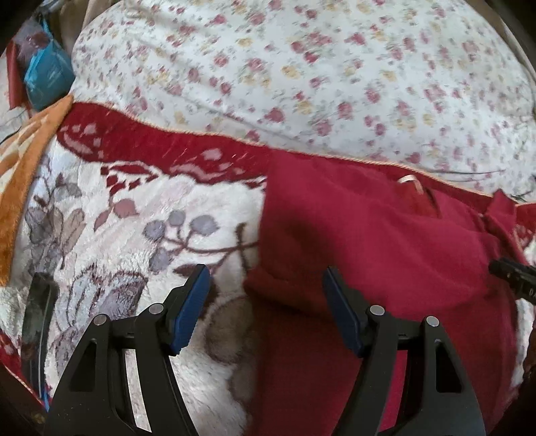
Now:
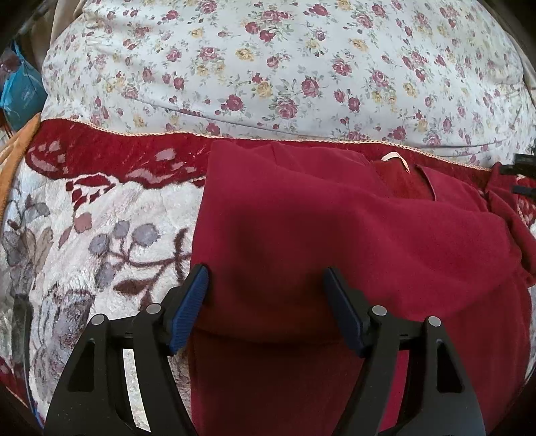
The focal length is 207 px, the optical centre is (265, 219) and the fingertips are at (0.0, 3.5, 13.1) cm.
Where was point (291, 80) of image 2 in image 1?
[329, 102]
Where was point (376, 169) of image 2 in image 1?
[395, 189]
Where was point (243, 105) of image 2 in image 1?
[284, 118]
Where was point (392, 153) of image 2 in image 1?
[409, 175]
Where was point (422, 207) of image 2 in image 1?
[431, 224]
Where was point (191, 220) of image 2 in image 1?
[248, 217]
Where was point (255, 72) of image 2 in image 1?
[299, 90]
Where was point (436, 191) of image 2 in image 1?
[443, 211]
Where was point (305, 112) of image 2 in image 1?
[338, 132]
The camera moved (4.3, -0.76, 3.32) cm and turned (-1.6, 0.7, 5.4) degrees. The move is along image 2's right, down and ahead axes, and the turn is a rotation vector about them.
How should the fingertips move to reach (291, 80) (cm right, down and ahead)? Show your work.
Same point in image 1: (329, 102)
Lens distortion: too large to triangulate
Depth ≈ 24.0 cm
Right of the camera ≈ 3.7 cm
Down from the camera ≈ -19.5 cm
Offset = (right, down, depth) − fingertips = (3.7, -19.5, 24.0) − (0.0, 3.5, 13.1) = (3.7, -23.0, 10.9) cm
Between the fingers? no
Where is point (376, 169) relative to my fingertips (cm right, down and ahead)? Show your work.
Same point in image 1: (395, 189)
Lens distortion: too large to triangulate
Depth ≈ 19.6 cm
Right of the camera ≈ 12.0 cm
Down from the camera ≈ -5.4 cm
Offset = (right, down, depth) − fingertips = (12.0, -5.4, 19.6) − (0.0, 3.5, 13.1) = (12.0, -8.9, 6.5) cm
Between the fingers? no
